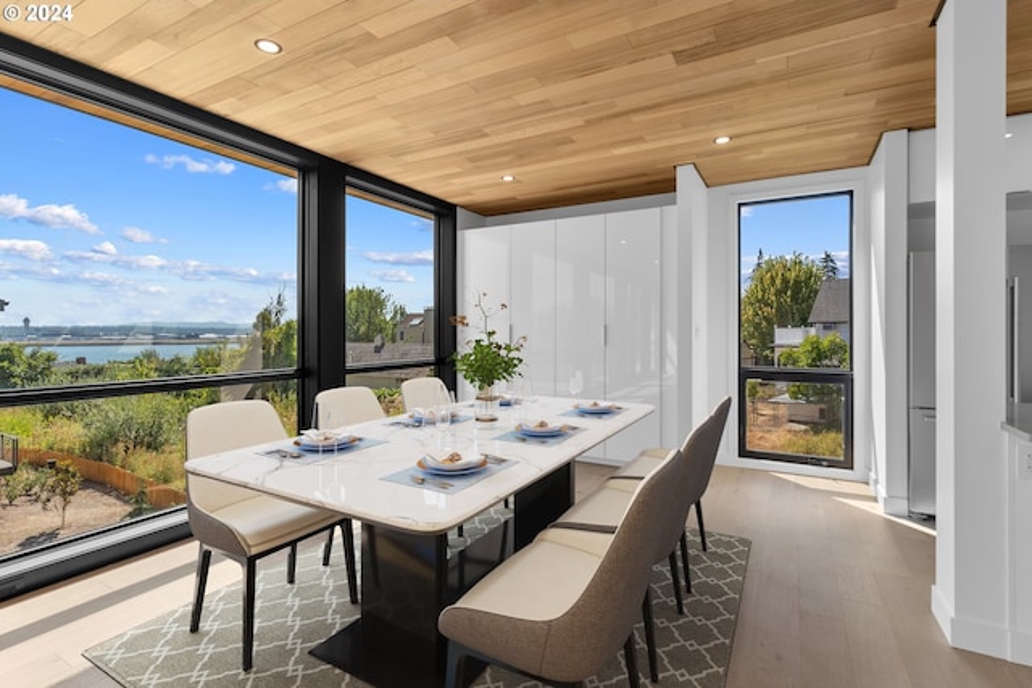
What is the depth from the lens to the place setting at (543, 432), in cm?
233.2
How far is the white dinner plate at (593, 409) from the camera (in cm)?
294.2
